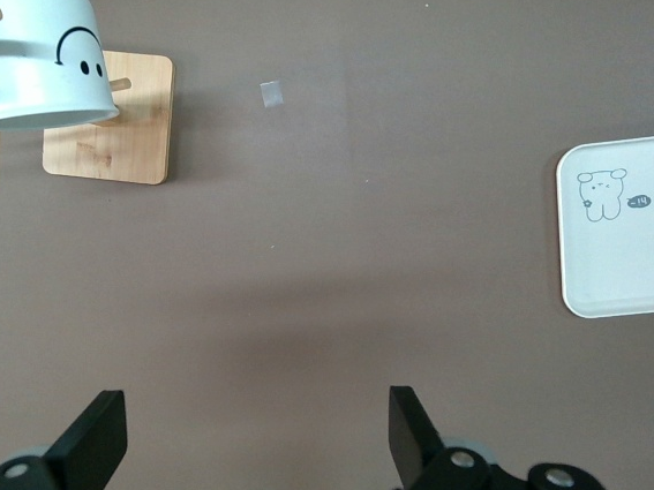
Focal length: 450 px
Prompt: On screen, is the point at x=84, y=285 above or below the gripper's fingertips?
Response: above

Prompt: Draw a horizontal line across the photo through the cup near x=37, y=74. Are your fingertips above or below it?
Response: below

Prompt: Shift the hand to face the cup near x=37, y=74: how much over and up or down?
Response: left by 153 millimeters, then up by 152 millimeters

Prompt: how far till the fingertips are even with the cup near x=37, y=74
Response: 138 millimeters

